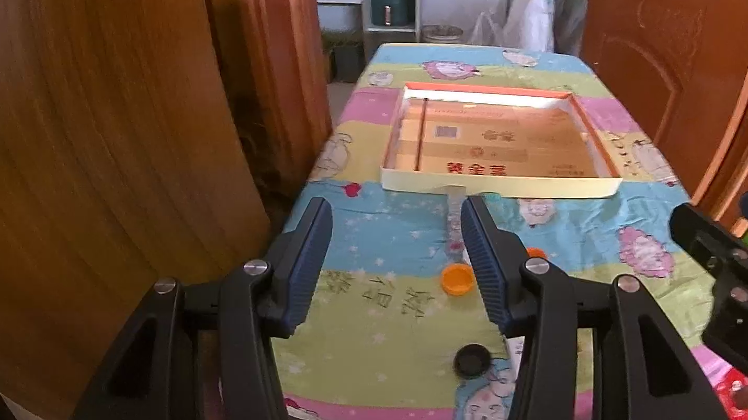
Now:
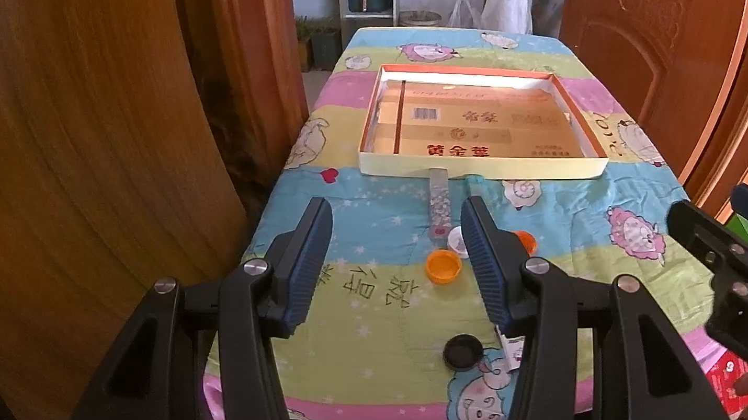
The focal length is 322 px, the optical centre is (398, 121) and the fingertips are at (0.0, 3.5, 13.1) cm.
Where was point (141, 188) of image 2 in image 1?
[172, 195]
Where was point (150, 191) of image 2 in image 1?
[181, 198]
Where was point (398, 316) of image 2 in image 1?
[412, 325]
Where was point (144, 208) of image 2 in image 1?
[175, 214]
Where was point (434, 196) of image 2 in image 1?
[452, 212]
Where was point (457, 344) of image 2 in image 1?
[467, 353]
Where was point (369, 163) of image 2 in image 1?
[390, 179]
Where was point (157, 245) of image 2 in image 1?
[185, 249]
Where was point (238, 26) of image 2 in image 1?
[267, 43]
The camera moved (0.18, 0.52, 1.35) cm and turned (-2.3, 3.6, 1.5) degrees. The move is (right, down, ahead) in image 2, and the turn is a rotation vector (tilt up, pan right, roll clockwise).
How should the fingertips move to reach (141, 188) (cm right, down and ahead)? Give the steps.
Same point in image 1: (172, 195)
Lens distortion: too large to triangulate
Depth ≈ 16.0 cm
Right of the camera ≈ -17.2 cm
Down from the camera ≈ 4.5 cm
From the fingertips = (right, down, depth) - fingertips = (-17.2, 4.5, 16.0) - (0.0, 3.5, 13.1) = (-17.2, 1.0, 2.9) cm
Between the fingers? no
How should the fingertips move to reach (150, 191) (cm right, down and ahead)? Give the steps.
Same point in image 1: (181, 198)
Lens distortion: too large to triangulate
Depth ≈ 17.0 cm
Right of the camera ≈ -17.2 cm
Down from the camera ≈ 4.9 cm
From the fingertips = (right, down, depth) - fingertips = (-17.2, 4.9, 17.0) - (0.0, 3.5, 13.1) = (-17.2, 1.4, 3.9) cm
Between the fingers? no
